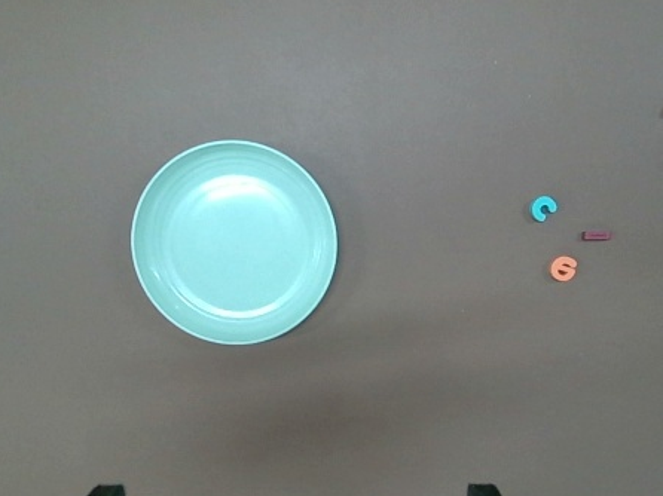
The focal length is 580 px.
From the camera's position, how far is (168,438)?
0.595 m

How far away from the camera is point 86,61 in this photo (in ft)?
1.845

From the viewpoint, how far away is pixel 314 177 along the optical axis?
22.66 inches

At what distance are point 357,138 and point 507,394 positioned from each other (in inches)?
12.09

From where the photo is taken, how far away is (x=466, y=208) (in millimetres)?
581

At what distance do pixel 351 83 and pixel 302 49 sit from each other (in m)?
0.057

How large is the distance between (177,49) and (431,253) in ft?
1.042

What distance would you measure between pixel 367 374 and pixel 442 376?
78mm

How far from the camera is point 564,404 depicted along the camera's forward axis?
0.599 metres

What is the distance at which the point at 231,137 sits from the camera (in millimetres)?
571

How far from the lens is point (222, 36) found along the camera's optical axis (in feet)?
1.846

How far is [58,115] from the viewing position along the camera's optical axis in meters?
0.566

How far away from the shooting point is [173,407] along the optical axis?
0.592 metres

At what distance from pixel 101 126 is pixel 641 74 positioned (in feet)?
1.747

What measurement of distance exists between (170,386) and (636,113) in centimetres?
54.7

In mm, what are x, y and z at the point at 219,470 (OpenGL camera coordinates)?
(-119, -236, -598)

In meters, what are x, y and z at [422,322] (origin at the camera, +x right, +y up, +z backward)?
(0.094, -0.078, -0.589)

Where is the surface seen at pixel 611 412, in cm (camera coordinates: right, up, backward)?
(29.9, -17.5, -60.1)
